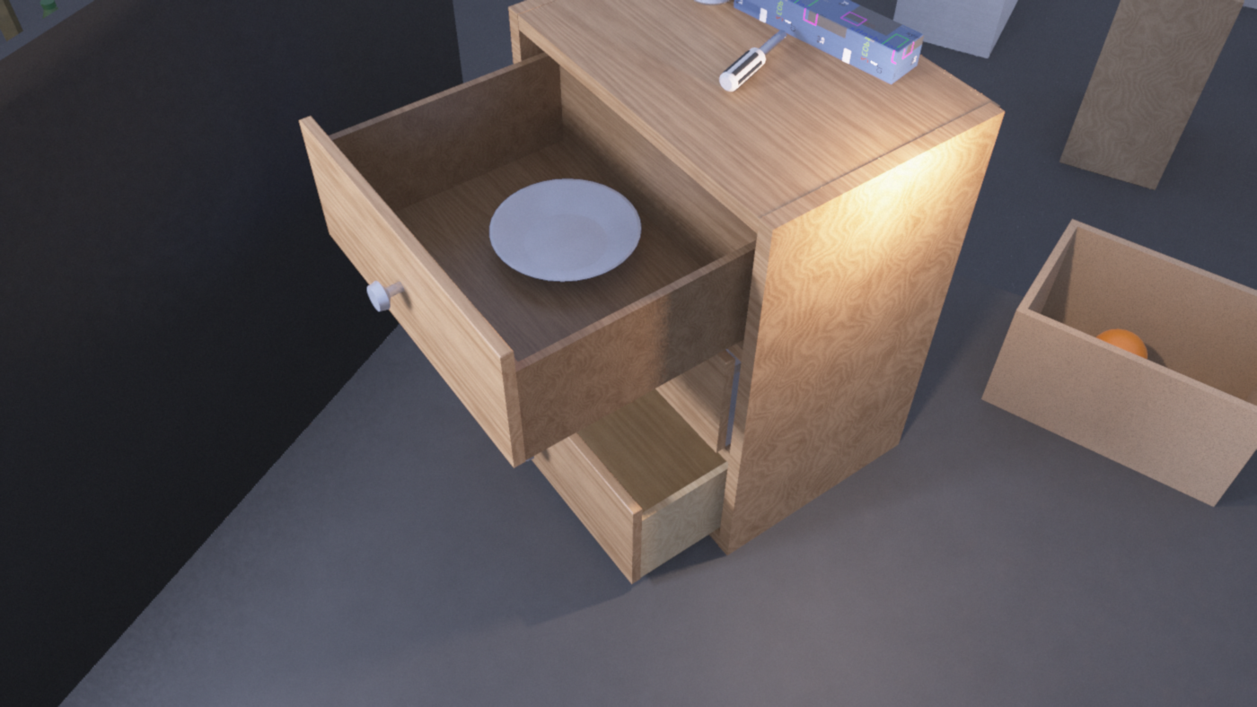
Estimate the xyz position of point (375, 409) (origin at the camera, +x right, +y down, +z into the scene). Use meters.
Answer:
(-0.331, 0.073, 1.426)

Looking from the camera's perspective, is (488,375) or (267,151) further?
(267,151)

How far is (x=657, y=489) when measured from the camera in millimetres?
1321

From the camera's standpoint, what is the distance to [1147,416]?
1303 millimetres

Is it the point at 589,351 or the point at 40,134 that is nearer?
the point at 589,351

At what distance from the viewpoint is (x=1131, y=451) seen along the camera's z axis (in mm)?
1352

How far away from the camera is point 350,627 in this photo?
1.220 meters

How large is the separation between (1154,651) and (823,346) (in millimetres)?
526

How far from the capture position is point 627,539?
1.180m

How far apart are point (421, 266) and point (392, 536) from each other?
50.7 centimetres

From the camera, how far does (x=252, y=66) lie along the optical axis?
4.455 feet

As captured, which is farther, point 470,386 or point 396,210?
point 396,210

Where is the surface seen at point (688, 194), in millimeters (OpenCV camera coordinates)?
(58, -155, 1059)

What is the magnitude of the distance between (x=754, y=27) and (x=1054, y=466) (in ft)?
2.233

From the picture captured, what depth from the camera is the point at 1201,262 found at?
2.545 meters

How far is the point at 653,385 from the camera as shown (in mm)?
994

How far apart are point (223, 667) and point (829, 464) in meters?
0.720

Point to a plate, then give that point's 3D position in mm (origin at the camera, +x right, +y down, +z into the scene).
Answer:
(565, 230), at (-66, -128, 1132)
